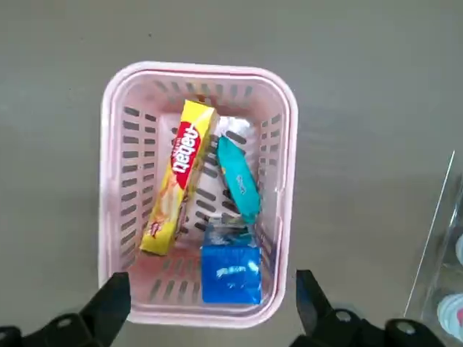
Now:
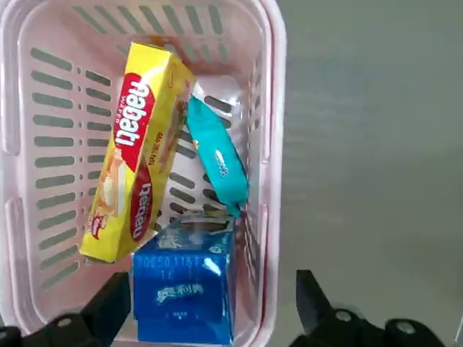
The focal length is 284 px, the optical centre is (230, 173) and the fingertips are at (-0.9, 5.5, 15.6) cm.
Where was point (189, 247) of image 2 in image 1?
[235, 244]
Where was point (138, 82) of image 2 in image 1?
[190, 128]
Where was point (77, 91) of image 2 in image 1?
[141, 130]
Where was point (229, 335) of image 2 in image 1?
[260, 298]
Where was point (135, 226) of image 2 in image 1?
[177, 229]
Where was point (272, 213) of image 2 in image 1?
[285, 222]
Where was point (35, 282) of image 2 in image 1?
[119, 265]
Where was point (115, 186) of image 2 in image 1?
[170, 201]
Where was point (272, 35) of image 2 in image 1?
[289, 108]
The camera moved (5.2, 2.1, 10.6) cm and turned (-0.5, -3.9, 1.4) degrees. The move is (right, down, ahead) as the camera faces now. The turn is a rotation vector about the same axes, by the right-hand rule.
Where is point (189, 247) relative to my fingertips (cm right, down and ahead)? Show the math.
In image 1: (235, 244)
Lens distortion: small
With the camera's turn undone = (235, 244) rotated by (0.5, 3.9, -1.4) degrees = (256, 241)
Disparity in x = 256 - 189 = 67 px
Pixels from centre = 256 - 230 = 26 px
Depth = (focal length · move right - pixels from centre · move ahead) / disparity = (284 · 5.2 - 26 · 10.6) / 67 = (1476.8 - 275.6) / 67 = 1201.2 / 67 = 17.9 cm
Right of the camera = (x - centre x) · depth / focal length = (189 - 230) · 17.9 / 284 = -2.6 cm
Down from the camera = (y - centre y) · depth / focal length = (247 - 173) · 17.9 / 284 = 4.7 cm
From the fingertips = (right, down, depth) - fingertips = (-2.6, 4.7, 17.9) - (-0.9, 5.5, 15.6) = (-1.7, -0.8, 2.3) cm
Would closing now pinch that exact spot? no
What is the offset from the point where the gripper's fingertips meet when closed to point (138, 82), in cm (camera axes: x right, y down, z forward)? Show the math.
In image 1: (190, 128)
Lens distortion: small
With the camera's turn undone = (190, 128) rotated by (0.5, 3.9, -1.4) degrees = (208, 127)
Disparity in x = 208 - 138 = 70 px
Pixels from centre = 208 - 230 = -22 px
Depth = (focal length · move right - pixels from centre · move ahead) / disparity = (284 · 5.2 - (-22) · 10.6) / 70 = (1476.8 - (-233.2)) / 70 = 1710 / 70 = 24.4 cm
Right of the camera = (x - centre x) · depth / focal length = (138 - 230) · 24.4 / 284 = -7.9 cm
Down from the camera = (y - centre y) · depth / focal length = (82 - 173) · 24.4 / 284 = -7.8 cm
From the fingertips = (right, down, depth) - fingertips = (-7.9, -7.8, 24.4) - (-0.9, 5.5, 15.6) = (-7.0, -13.3, 8.8) cm
Would closing now pinch that exact spot? no
